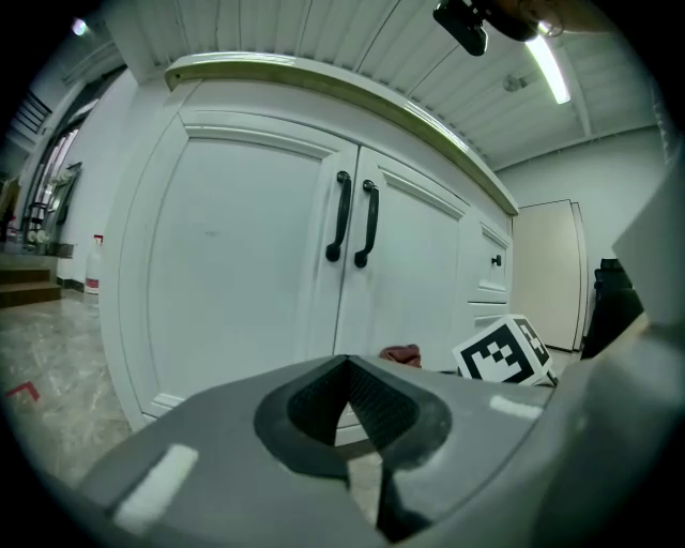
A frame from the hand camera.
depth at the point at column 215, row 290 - 0.15 metres.
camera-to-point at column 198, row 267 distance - 0.14 metres.
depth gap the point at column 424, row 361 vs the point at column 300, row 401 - 0.20 metres.
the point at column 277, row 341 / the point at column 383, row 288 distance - 0.15 metres.
